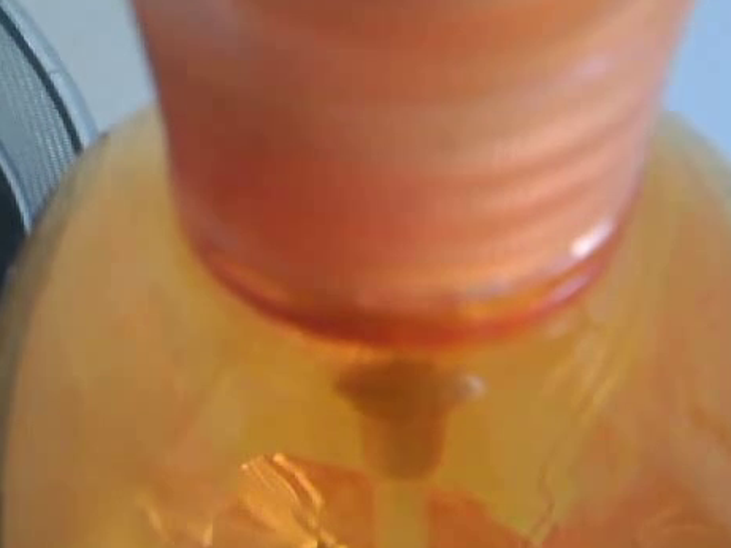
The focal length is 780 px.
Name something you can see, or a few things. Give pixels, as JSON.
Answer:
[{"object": "bottle", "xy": [405, 430]}]

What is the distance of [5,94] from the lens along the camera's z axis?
0.186 m

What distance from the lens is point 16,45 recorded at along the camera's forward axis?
0.628ft

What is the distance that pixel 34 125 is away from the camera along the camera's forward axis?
0.607ft

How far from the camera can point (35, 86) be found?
0.621 ft

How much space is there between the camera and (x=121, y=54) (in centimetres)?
31.8
